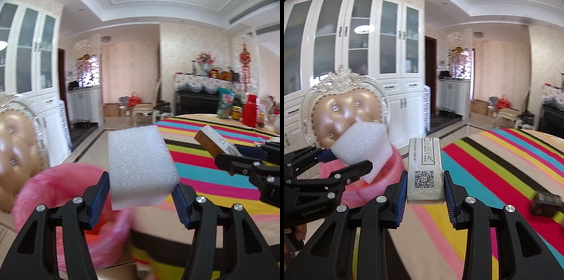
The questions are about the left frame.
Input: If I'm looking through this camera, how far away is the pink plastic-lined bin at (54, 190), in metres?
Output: roughly 0.269 metres
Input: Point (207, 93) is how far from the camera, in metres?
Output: roughly 2.221 metres
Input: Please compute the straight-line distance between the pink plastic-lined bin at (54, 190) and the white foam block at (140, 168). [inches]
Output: roughly 11.9 inches
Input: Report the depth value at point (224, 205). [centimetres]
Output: roughly 20.7 centimetres
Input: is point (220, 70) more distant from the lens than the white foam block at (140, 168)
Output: yes
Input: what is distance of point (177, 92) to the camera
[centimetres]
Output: roughly 226.0 centimetres
